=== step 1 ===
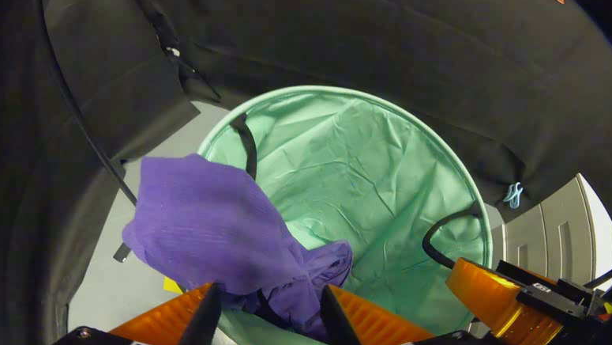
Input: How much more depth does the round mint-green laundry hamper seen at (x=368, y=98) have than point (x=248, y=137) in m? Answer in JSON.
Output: {"value_m": 0.050}
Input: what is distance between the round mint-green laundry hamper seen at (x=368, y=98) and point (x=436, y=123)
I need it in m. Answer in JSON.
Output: {"value_m": 0.521}
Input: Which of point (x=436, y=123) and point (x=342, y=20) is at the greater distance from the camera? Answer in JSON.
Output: {"value": "point (x=436, y=123)"}
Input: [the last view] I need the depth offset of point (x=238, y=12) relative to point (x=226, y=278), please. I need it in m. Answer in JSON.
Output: {"value_m": 0.395}
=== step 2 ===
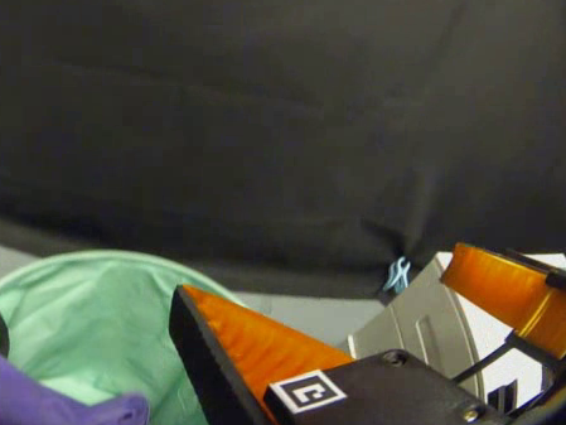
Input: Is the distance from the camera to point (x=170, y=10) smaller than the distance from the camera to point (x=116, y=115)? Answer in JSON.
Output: {"value": true}
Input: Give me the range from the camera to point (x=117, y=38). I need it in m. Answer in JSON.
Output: {"value_m": 0.583}
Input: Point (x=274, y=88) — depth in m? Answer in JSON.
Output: {"value_m": 0.751}
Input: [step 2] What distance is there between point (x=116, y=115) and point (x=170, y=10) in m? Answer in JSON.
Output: {"value_m": 0.251}
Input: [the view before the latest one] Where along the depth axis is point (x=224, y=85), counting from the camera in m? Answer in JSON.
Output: {"value_m": 0.749}
